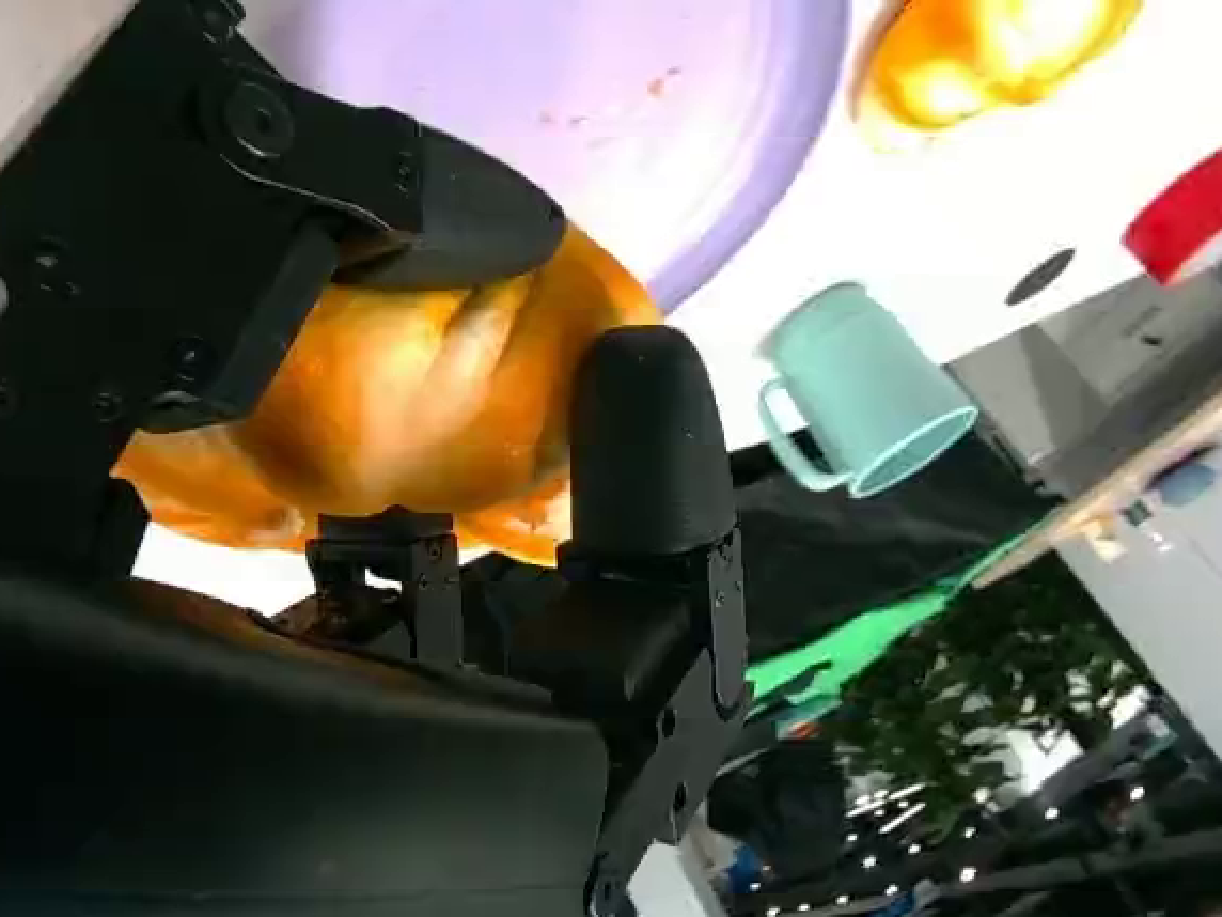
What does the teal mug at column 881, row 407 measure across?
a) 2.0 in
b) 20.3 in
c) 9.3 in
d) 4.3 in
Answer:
d
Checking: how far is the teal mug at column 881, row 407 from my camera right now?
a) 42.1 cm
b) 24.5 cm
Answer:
a
